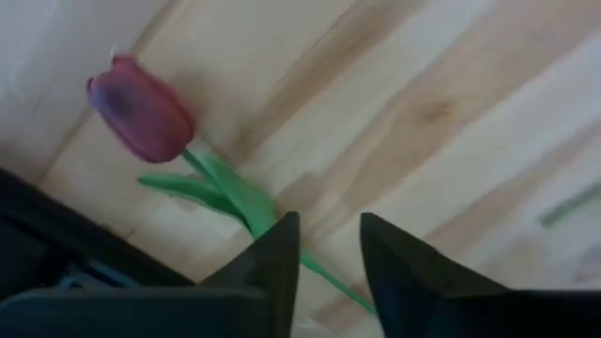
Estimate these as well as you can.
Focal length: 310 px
is the dark-headed tulip on the gripper's right side
(A) No (B) Yes
A
Ignoring left-right and up-down, how far ahead of the fingers along the tool axis is the dark-headed tulip?
1.0 in
